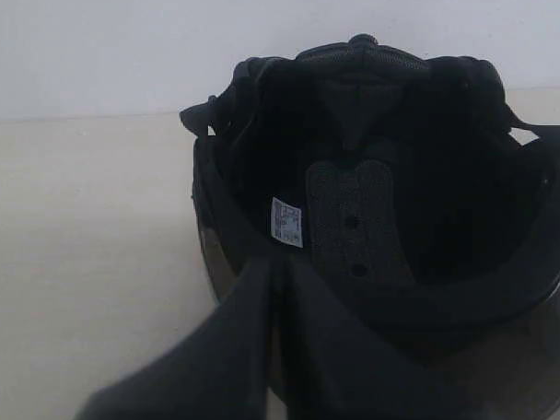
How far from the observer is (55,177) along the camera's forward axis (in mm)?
515

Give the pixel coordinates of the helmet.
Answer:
(391, 208)

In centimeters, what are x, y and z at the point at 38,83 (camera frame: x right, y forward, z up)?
(-32.7, 61.2, 17.2)

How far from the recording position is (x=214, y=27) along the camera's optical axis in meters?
0.60

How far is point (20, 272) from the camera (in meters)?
0.39

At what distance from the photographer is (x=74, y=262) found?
40.1 cm

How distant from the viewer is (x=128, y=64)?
61.2cm

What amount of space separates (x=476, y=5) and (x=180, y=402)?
0.70m

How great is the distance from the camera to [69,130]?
0.61m

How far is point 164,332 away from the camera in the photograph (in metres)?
0.34

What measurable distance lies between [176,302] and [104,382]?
7.7 centimetres

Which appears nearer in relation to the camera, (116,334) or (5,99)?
(116,334)

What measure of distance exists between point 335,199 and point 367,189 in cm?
3.0

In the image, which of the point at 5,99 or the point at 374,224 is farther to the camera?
the point at 5,99

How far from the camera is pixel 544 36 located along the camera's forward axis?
2.173ft

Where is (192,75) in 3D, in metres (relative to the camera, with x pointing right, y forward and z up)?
(-0.123, 0.633, 0.191)

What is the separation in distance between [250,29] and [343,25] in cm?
12.8

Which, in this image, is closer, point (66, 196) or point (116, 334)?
point (116, 334)
